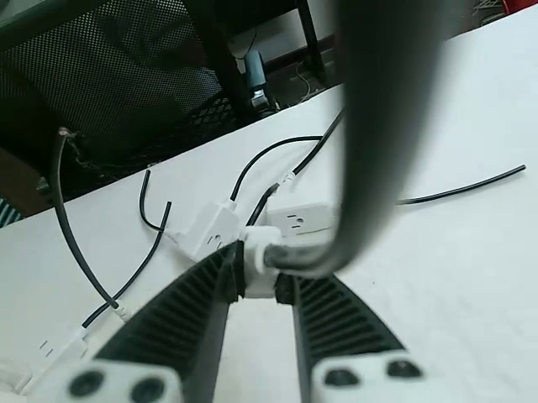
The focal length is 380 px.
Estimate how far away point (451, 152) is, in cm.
30.9
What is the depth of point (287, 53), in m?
1.779
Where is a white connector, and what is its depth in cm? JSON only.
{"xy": [213, 230], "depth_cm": 28.8}
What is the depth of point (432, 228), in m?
0.266
